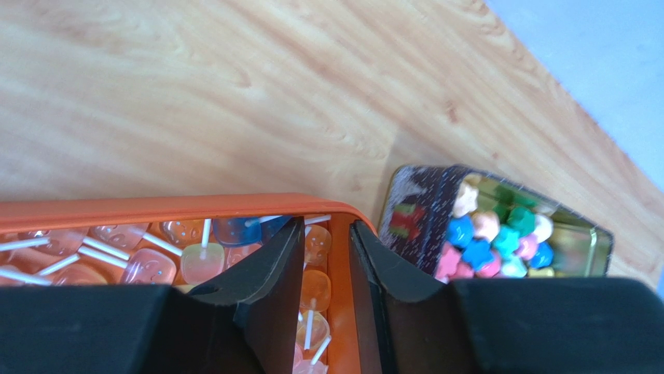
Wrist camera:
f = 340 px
Measured from the camera, the point at [93, 164] is 14.8 cm away.
In the depth comparison of the point at [583, 38] and the point at [597, 120], the closer one is the point at [583, 38].
The picture puts the point at [525, 164] at a depth of 27.9 cm.
